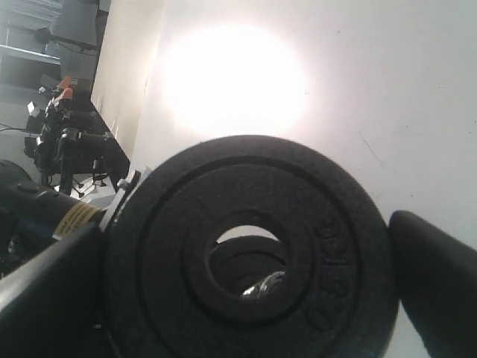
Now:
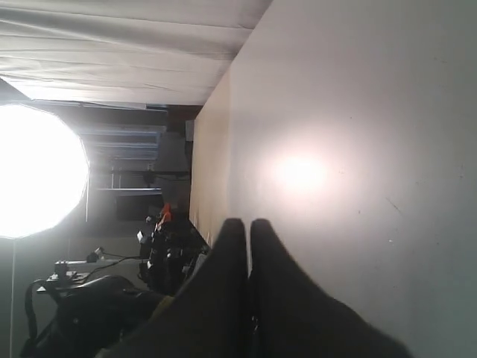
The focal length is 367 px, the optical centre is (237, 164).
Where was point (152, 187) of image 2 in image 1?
[48, 54]
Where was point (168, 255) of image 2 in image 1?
[64, 135]
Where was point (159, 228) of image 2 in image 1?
[56, 104]
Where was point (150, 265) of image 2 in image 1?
[40, 142]
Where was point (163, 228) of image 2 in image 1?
[61, 105]
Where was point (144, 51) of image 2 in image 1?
out of view
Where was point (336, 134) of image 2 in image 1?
[312, 47]
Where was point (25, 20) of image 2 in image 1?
out of view
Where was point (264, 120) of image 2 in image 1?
[216, 8]
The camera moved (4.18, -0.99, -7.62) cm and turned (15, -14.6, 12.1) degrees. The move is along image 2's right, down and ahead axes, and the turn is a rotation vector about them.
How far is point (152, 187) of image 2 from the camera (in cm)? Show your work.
Match in image 1: (48, 54)
Lens distortion: small
With the camera's turn undone = (48, 54) rotated by (-15, 14.6, -12.1) degrees = (151, 186)
Disparity in x = 151 - 152 = -1 px, too small to triangulate
Depth by eye ~ 515.6 cm
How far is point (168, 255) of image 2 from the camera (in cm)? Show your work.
Match in image 1: (64, 135)
Lens distortion: small
With the camera's turn undone = (64, 135) rotated by (-15, 14.6, -12.1) degrees = (173, 256)
Disparity in x = 173 - 168 = 5 px, too small to triangulate
Depth by eye ~ 193.9 cm
